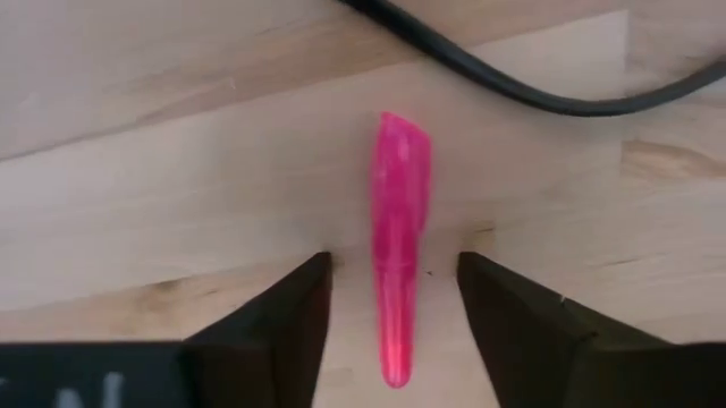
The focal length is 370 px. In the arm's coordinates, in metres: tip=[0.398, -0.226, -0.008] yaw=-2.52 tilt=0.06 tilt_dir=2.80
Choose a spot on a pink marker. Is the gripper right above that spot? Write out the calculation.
Pink marker: at (398, 238)
Spot straight below the gripper: (400, 271)
Offset right in the picture ~ -0.001 m
Offset up in the picture ~ 0.013 m
Picture right, in the arm's axes = (cos(yaw), sin(yaw)) = (cos(-2.52), sin(-2.52)) = (-0.813, -0.582)
Picture up, in the arm's axes = (-sin(yaw), cos(yaw)) = (0.582, -0.813)
Move = offset right * picture right + offset up * picture up = -0.001 * (-0.813, -0.582) + 0.013 * (0.582, -0.813) = (0.008, -0.010) m
New position = tip + move = (0.398, -0.226) + (0.008, -0.010) = (0.406, -0.236) m
Distance to move = sqrt(0.008**2 + (-0.010)**2) = 0.013 m
Lined up (within 0.02 m)? 0.013 < 0.02, so yes
